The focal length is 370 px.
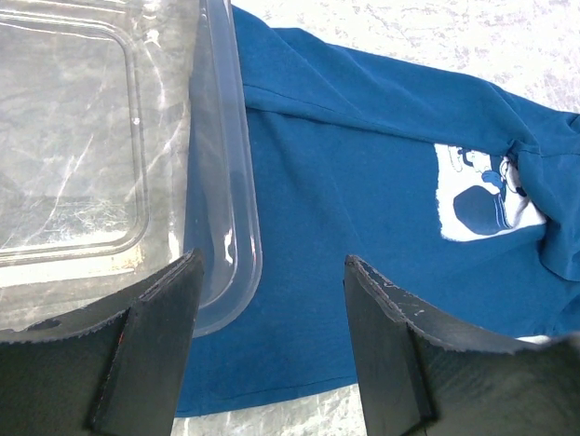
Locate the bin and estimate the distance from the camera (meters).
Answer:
(229, 179), 0.220 meters

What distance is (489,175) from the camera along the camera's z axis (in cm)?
41.5

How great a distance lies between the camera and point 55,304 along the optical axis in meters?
0.247

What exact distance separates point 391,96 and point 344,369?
26.9cm

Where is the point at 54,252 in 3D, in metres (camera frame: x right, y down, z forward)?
(-0.166, 0.025, 0.253)

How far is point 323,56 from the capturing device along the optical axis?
0.351 meters

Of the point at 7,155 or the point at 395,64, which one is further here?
the point at 395,64

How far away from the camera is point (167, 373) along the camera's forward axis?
10.8 centimetres

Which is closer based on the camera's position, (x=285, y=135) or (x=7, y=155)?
(x=7, y=155)

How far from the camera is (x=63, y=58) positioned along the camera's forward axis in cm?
28.0

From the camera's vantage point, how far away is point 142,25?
12.09 inches

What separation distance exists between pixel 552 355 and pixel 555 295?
459mm

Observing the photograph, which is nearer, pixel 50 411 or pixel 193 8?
pixel 50 411

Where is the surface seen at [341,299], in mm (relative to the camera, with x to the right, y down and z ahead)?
(45, 72, 320)

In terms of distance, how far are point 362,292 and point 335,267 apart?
0.209 meters

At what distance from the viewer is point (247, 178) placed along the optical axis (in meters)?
0.221

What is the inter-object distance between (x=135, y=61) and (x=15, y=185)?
0.134 meters

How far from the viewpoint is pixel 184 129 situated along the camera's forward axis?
0.303m
